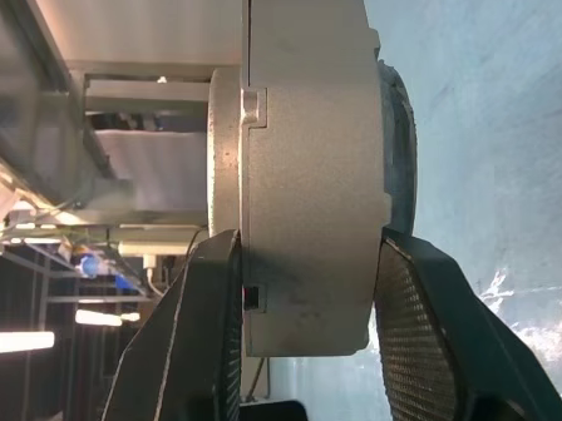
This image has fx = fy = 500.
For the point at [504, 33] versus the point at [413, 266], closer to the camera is the point at [413, 266].
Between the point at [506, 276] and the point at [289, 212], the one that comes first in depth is the point at [289, 212].
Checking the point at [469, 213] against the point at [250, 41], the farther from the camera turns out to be the point at [469, 213].
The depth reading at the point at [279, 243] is 92 mm.
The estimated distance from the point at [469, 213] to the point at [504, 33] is 98 mm.
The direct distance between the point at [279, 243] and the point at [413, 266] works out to 25 mm.
